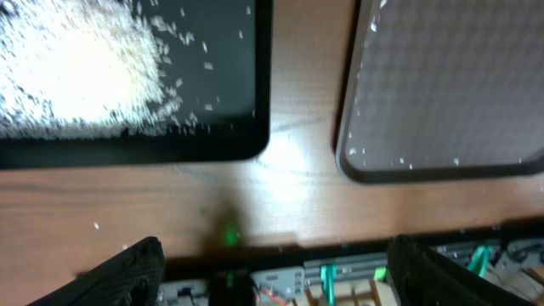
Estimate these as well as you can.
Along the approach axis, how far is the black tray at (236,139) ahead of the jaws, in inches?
7.1 inches
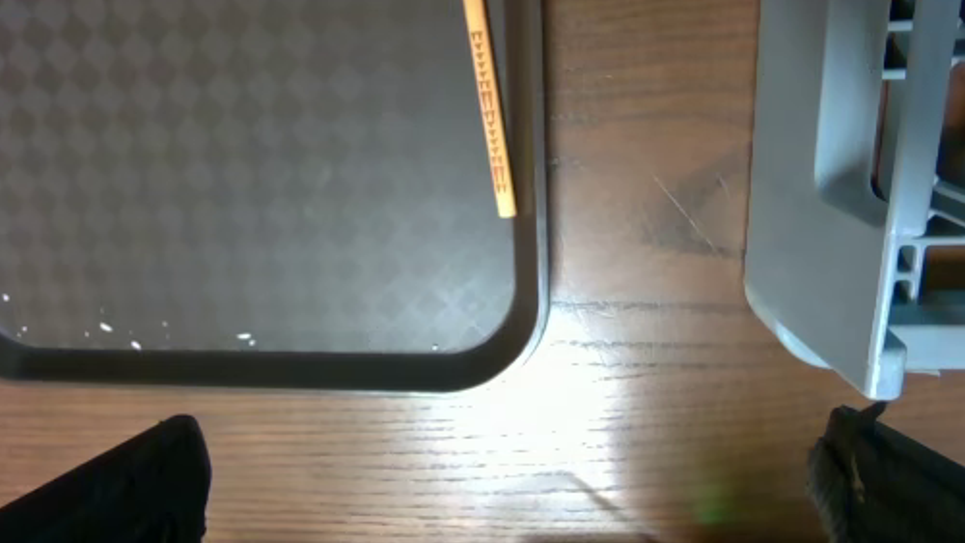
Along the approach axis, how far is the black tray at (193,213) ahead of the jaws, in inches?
7.2 inches
